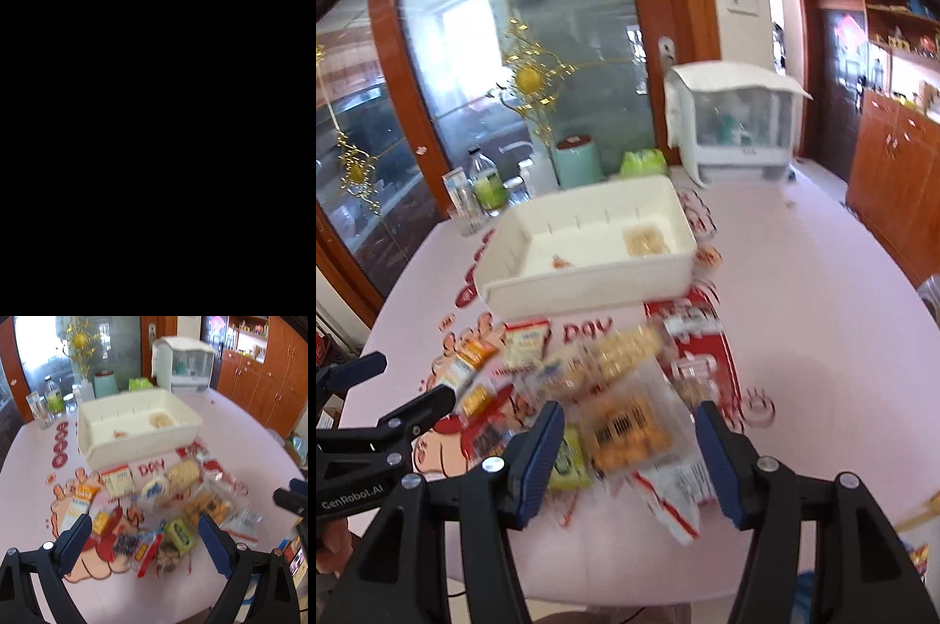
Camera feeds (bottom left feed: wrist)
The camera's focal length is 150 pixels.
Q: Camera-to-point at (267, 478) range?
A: 36.0 cm
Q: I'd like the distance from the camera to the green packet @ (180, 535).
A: 23.1 cm
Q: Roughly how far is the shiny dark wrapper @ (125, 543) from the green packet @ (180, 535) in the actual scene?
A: 9.5 cm
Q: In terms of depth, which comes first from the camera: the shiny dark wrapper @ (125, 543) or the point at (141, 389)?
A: The shiny dark wrapper @ (125, 543)
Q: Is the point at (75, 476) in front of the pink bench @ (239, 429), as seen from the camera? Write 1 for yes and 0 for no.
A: 1
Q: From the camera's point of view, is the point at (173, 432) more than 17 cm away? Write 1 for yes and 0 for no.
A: 1
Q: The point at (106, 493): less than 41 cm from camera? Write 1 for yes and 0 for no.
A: 1
